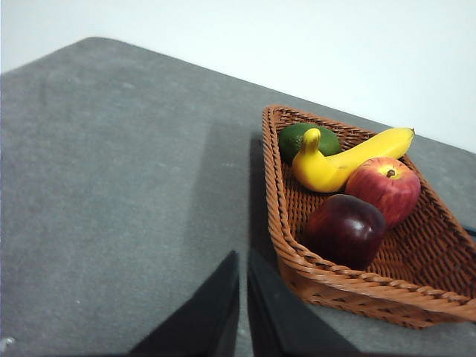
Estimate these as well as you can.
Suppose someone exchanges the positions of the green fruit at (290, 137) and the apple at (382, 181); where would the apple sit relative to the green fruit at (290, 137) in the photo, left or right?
left
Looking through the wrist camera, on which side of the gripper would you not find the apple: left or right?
left
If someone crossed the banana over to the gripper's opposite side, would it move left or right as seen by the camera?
left
